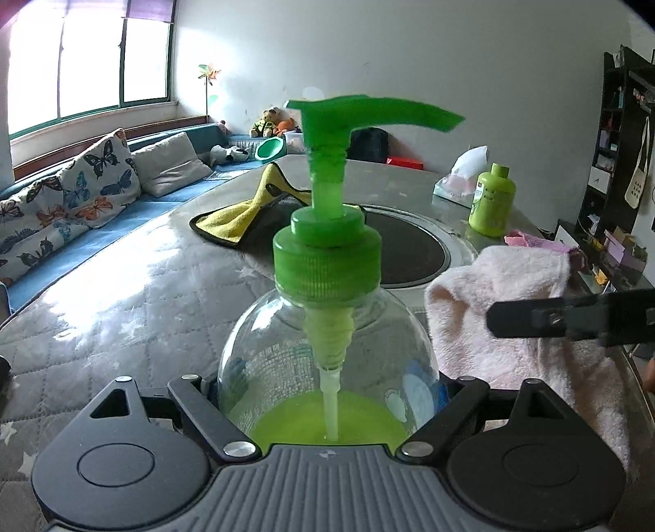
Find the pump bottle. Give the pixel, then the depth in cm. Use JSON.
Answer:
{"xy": [328, 348], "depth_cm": 7.9}

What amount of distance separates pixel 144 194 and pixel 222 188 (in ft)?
4.882

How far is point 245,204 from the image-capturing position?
450 millimetres

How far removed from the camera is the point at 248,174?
2.242ft

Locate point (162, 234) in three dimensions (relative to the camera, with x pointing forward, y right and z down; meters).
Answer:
(0.384, -0.238, -0.076)

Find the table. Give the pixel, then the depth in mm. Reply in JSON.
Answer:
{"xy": [123, 311], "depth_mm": 242}

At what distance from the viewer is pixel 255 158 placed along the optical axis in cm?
230.6

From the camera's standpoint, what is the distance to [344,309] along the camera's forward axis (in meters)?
0.080

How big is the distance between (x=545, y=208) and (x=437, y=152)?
1.079 metres

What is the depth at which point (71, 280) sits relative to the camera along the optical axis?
27.7 cm

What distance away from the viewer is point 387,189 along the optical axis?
2.071 feet

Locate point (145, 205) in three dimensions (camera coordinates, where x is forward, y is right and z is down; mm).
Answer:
(1458, -1041, -470)

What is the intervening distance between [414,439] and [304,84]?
2.772m

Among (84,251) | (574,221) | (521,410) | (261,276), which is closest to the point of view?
(521,410)

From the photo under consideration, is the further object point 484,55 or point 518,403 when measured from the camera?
point 484,55

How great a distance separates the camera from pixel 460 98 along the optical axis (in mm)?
1890

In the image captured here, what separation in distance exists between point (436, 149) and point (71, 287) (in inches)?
98.57

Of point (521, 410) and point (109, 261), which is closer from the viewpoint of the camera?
point (521, 410)

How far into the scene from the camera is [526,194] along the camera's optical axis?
2.100 metres
